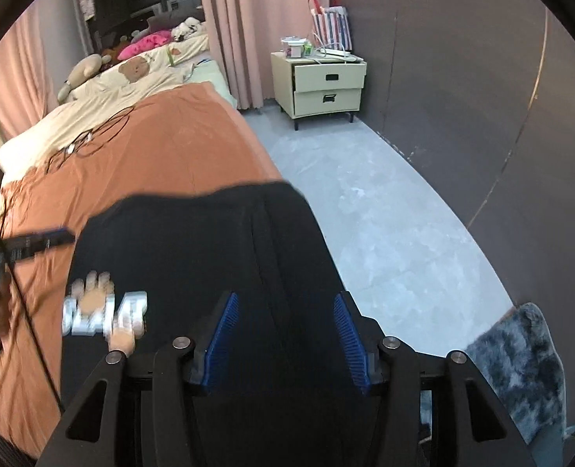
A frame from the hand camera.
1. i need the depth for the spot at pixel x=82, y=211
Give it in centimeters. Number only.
32.1
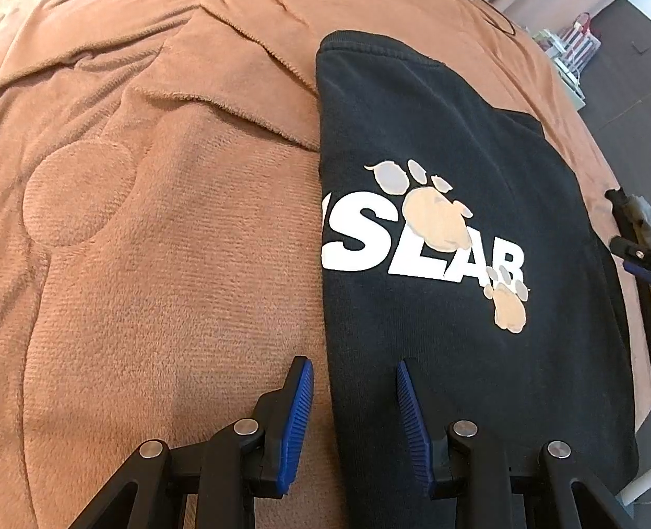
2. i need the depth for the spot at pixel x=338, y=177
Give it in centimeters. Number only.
14.0
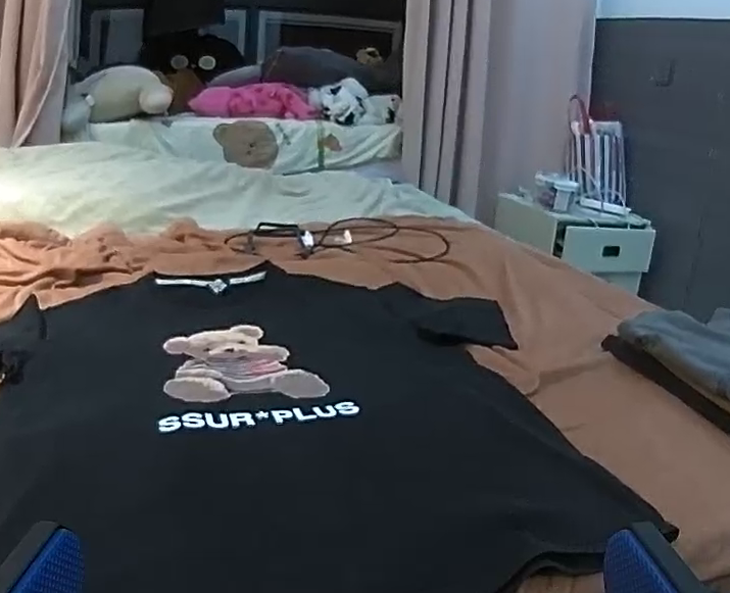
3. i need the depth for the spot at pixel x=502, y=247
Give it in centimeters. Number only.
115.8
